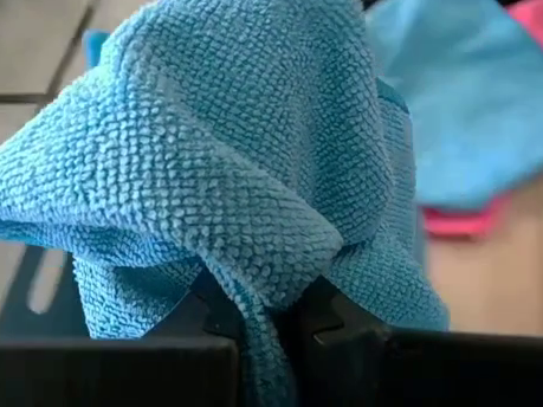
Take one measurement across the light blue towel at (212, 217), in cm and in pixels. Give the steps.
Actual size ≈ 8.3 cm
Edge pixels: (117, 29), (293, 375)
Size in pixels = √((293 − 117)² + (375 − 29)²) = 388 px
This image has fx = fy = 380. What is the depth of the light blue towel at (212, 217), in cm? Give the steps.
Distance from the camera = focal length × actual size ÷ size in pixels = 380 × 8.3 ÷ 388 = 8.1 cm
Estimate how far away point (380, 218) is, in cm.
10.4
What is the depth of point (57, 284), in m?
0.319
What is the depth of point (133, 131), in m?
0.079
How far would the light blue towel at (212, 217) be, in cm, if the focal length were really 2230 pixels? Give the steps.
Distance from the camera = focal length × actual size ÷ size in pixels = 2230 × 8.3 ÷ 388 = 47.7 cm
